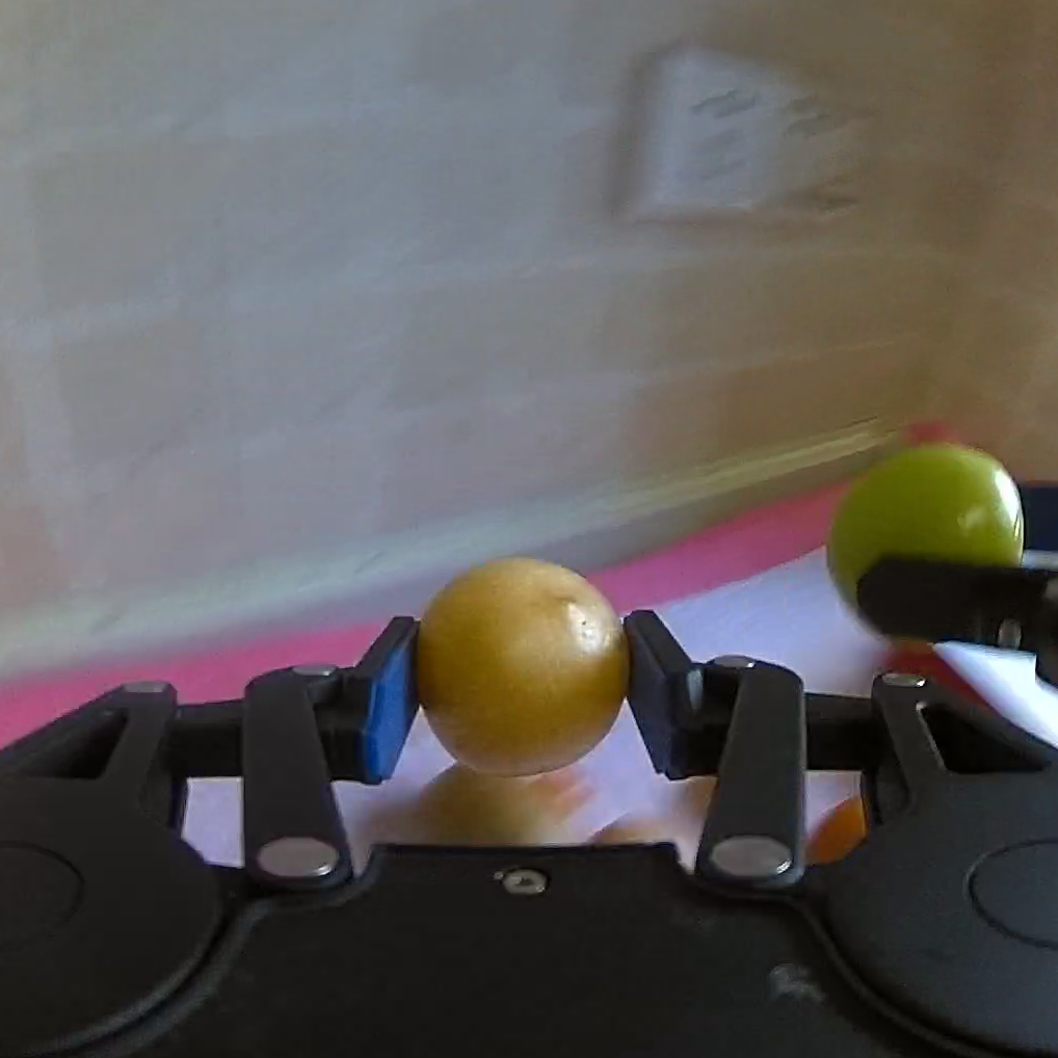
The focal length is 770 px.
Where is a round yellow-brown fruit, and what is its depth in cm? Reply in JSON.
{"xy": [522, 660], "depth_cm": 12.6}
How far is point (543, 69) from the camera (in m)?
0.302
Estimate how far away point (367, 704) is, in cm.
10.5
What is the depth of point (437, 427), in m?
0.385
